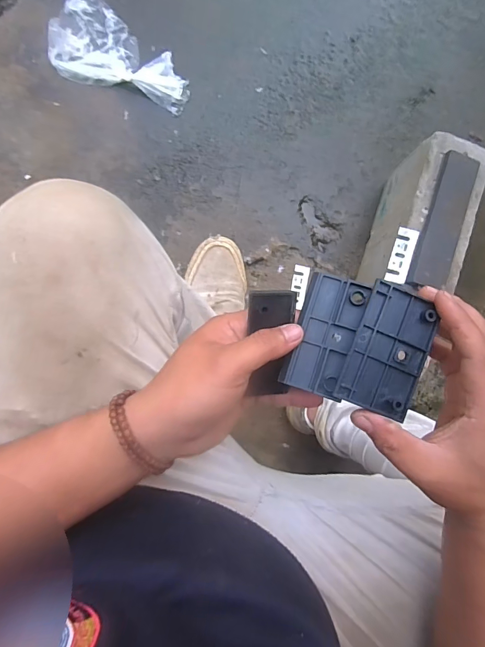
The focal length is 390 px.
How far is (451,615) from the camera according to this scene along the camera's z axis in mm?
289

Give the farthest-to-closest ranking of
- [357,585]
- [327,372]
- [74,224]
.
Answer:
[357,585] → [74,224] → [327,372]

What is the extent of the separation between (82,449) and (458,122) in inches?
33.51

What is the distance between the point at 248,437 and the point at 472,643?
49.3 cm

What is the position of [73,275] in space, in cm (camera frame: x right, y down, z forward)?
(-11.7, -3.6, 29.6)

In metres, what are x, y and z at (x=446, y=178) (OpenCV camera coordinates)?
(0.297, -0.211, 0.513)

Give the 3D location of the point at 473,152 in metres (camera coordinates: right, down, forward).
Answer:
(0.343, -0.254, 0.519)

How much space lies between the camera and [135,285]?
326 mm

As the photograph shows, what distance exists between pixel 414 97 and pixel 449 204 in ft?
1.171

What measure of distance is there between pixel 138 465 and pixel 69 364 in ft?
0.315

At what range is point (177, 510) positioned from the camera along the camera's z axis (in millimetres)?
321

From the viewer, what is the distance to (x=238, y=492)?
0.390 meters

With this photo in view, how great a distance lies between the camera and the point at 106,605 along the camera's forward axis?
0.225m

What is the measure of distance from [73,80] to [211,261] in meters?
0.408

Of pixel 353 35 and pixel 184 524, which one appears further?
pixel 353 35

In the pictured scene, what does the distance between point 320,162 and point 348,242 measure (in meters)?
0.165

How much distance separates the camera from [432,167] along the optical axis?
1.721 feet

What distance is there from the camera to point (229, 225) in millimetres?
728

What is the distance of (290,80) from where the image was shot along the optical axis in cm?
71.6

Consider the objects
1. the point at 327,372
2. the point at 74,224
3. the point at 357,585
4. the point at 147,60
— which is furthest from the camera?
the point at 147,60

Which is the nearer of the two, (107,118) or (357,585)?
(357,585)

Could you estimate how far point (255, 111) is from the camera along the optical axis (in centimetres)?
72.2
